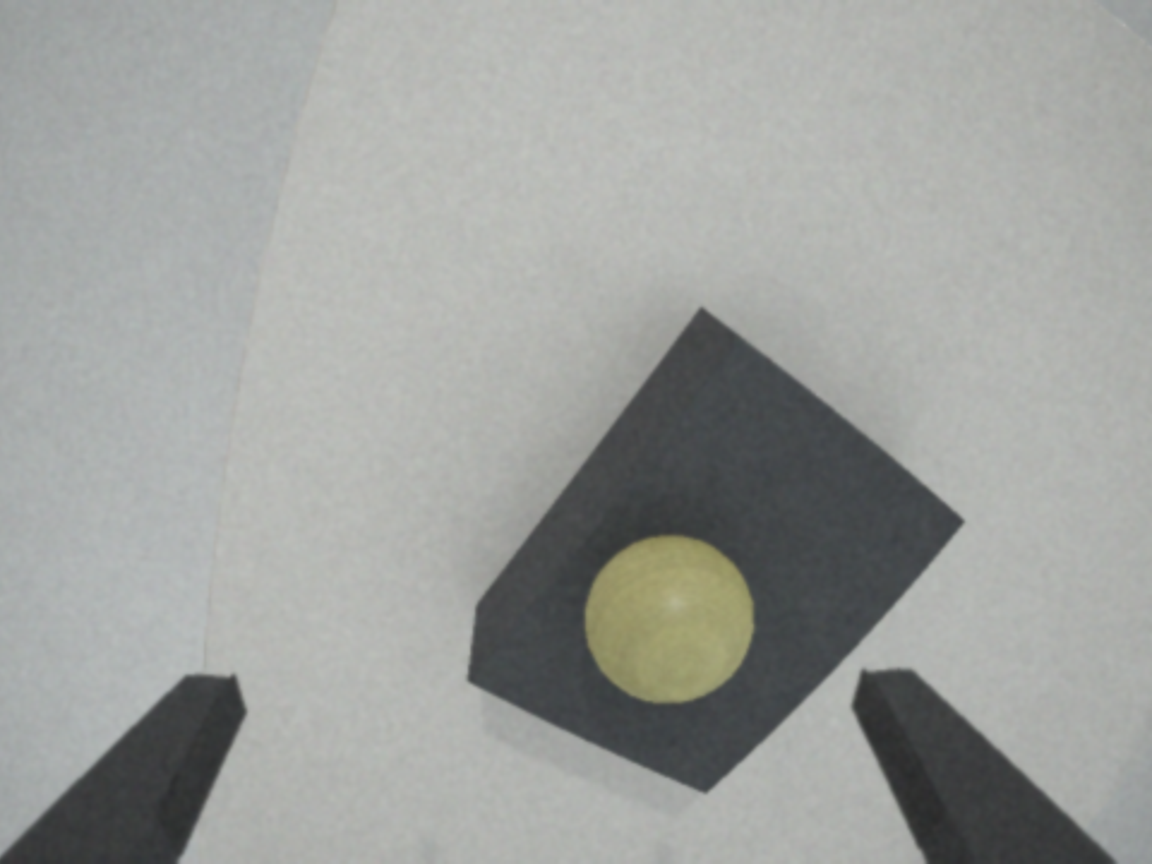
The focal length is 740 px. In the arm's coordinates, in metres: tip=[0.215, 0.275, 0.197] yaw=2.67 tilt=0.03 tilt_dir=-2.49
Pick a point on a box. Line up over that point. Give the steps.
Box: at (740, 495)
Going straight down, the gripper lands at: (540, 396)
Error right in the picture ≈ 0.054 m
Error up in the picture ≈ -0.015 m
Picture right, in the arm's axes = (cos(yaw), sin(yaw)) = (cos(2.67), sin(2.67)) = (-0.891, 0.454)
Picture up, in the arm's axes = (-sin(yaw), cos(yaw)) = (-0.454, -0.891)
Move = error right × picture right + error up × picture up = 0.054 × (-0.891, 0.454) + (-0.015) × (-0.454, -0.891) = (-0.041, 0.038) m
Target = tip + move = (0.215, 0.275) + (-0.041, 0.038) = (0.174, 0.313) m
Distance to move = √((-0.041)² + 0.038²) = 0.056 m
Lined up before the move (within 0.02 m)? 0.056 ≥ 0.02, so no
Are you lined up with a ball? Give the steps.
Ball: at (668, 620)
Going straight down, the gripper lands at: (540, 396)
Error right in the picture ≈ 0.029 m
Error up in the picture ≈ -0.028 m
Picture right, in the arm's axes = (cos(yaw), sin(yaw)) = (cos(2.67), sin(2.67)) = (-0.891, 0.454)
Picture up, in the arm's axes = (-sin(yaw), cos(yaw)) = (-0.454, -0.891)
Move = error right × picture right + error up × picture up = 0.029 × (-0.891, 0.454) + (-0.028) × (-0.454, -0.891) = (-0.013, 0.038) m
Target = tip + move = (0.215, 0.275) + (-0.013, 0.038) = (0.202, 0.313) m
Distance to move = √((-0.013)² + 0.038²) = 0.040 m
Lined up (within 0.02 m)? 0.040 ≥ 0.02, so no
